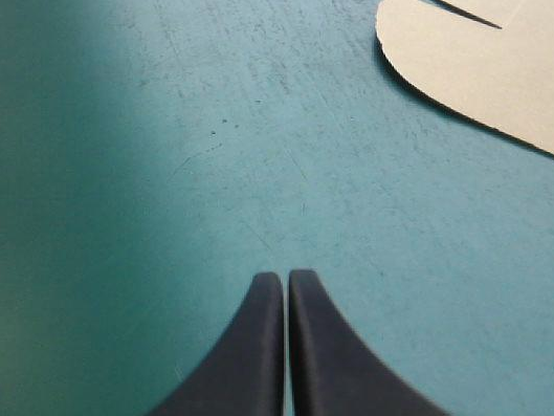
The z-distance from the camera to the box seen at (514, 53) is 39.4 cm.
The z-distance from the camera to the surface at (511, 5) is 43.0 cm.
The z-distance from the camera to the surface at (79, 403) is 25.8 cm.
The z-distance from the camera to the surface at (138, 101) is 38.3 cm.
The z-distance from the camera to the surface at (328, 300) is 10.2 cm.
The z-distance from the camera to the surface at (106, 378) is 26.4 cm.
